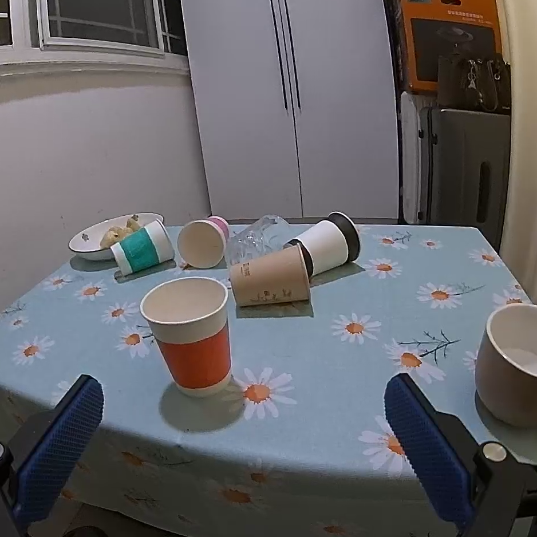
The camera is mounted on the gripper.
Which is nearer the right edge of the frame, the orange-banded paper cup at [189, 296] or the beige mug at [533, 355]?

the beige mug

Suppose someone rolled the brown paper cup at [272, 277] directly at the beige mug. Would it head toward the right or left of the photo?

right

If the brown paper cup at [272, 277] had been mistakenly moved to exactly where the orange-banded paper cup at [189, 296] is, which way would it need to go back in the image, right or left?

right

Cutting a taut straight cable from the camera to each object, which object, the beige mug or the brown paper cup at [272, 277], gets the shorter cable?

the beige mug

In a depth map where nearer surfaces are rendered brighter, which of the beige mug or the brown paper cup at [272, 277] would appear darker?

the brown paper cup

